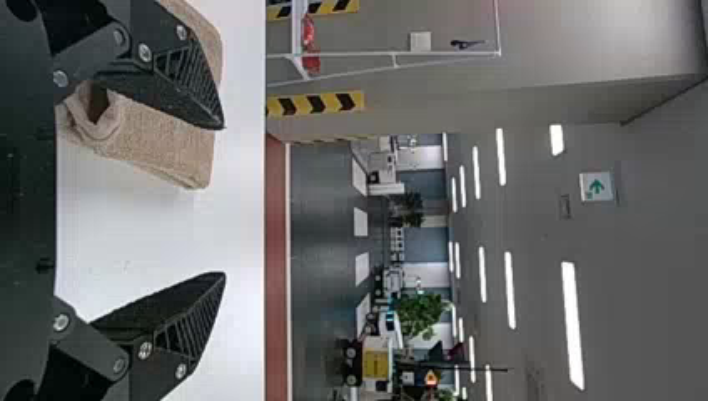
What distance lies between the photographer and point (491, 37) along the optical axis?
7.107 ft

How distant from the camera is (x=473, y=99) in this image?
224.8cm

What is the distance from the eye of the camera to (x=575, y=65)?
2.059 meters

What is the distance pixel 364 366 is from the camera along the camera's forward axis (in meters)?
5.136

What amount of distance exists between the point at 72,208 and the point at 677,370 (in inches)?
127.14

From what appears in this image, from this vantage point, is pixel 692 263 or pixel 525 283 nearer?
pixel 692 263

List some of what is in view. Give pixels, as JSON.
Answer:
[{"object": "towel", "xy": [157, 146]}]

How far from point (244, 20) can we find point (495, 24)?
1.787 metres

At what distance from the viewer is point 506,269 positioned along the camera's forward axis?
20.420 feet

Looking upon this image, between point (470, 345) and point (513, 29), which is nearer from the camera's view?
point (513, 29)

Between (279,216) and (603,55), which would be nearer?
(603,55)

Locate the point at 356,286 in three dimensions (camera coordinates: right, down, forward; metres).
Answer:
(-0.053, 1.603, 6.645)

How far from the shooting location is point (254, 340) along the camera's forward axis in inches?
23.04

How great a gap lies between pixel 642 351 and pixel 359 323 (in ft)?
15.901

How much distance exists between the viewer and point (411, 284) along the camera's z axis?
11.487 meters

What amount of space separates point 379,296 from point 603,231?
6821 millimetres

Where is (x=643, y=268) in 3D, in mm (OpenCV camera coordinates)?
(2049, 498, 2587)

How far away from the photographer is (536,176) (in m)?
4.668
